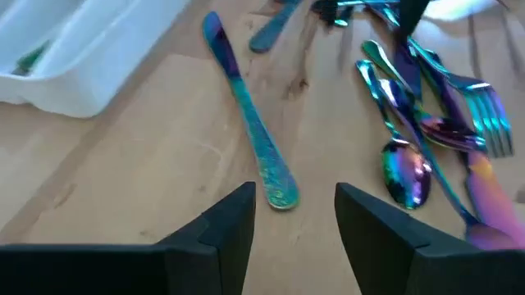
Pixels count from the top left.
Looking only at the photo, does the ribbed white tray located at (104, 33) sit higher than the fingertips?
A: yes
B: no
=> A: yes
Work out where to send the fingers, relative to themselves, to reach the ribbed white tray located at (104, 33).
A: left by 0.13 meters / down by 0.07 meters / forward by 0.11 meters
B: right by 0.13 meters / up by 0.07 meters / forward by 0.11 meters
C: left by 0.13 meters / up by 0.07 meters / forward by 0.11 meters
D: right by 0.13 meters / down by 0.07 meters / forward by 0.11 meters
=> C: left by 0.13 meters / up by 0.07 meters / forward by 0.11 meters
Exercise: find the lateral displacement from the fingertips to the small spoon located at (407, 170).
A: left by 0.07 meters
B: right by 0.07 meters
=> B: right by 0.07 meters
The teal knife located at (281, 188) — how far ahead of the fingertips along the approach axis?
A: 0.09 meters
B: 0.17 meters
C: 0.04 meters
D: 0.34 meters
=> C: 0.04 meters
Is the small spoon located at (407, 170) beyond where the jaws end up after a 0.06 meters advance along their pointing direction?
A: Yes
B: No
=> B: No
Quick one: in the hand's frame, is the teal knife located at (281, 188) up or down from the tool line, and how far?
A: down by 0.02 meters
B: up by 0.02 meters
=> A: down by 0.02 meters
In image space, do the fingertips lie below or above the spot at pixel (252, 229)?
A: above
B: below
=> A: above
